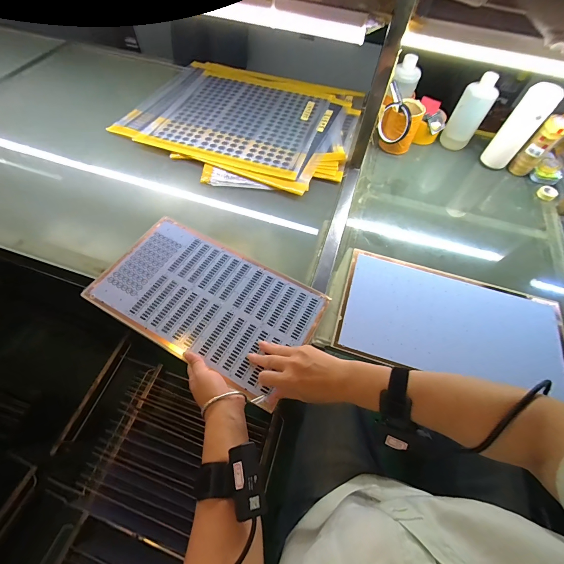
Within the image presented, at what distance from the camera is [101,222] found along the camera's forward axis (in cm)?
64.7

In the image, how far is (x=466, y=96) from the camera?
65.1 centimetres

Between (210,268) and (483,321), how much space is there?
53.1cm

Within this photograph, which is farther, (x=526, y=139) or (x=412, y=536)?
(x=526, y=139)

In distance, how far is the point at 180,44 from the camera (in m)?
1.462

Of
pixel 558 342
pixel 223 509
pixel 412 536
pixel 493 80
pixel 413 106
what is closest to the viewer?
pixel 412 536

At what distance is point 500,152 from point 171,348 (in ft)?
2.822

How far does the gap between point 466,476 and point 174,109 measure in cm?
107.6

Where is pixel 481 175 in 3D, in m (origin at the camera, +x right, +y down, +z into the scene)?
(0.537, -0.287, 0.760)

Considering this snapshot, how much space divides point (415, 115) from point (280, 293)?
0.549 m

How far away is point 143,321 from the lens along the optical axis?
1.598 ft

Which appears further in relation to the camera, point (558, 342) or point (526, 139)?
point (526, 139)

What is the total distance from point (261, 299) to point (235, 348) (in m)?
0.100

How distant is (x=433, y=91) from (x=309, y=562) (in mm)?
905

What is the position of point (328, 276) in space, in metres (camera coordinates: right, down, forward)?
(0.092, -0.011, 0.557)

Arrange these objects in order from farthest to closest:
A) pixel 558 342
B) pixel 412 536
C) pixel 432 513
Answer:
pixel 558 342, pixel 432 513, pixel 412 536

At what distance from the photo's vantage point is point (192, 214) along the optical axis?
0.637 m

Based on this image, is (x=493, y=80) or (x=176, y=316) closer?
(x=176, y=316)

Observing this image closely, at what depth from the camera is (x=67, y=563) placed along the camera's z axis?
69.3 centimetres

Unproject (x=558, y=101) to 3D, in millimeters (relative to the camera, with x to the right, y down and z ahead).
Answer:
(534, -349, 545)

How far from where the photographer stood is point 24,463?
738mm

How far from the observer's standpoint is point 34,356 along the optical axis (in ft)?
3.745

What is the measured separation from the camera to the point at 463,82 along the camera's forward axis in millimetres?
644
